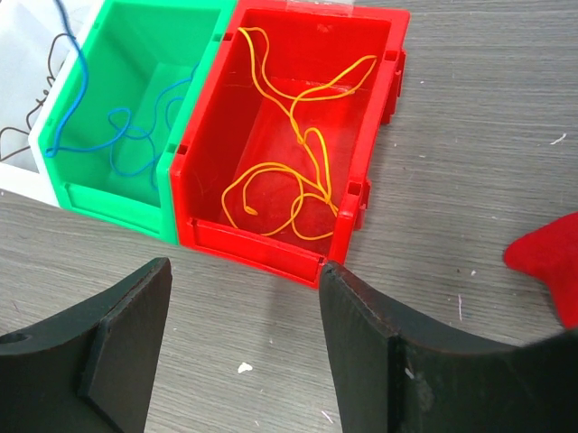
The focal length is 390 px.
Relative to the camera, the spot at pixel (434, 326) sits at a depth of 3.4 inches.
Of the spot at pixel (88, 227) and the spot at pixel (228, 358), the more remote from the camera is the spot at pixel (88, 227).
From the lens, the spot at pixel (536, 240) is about 10.3 inches away.
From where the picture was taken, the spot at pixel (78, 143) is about 12.0 inches away.
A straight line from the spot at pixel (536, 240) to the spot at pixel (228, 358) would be 8.7 inches long.
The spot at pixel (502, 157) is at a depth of 11.5 inches.
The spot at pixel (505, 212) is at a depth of 11.1 inches.
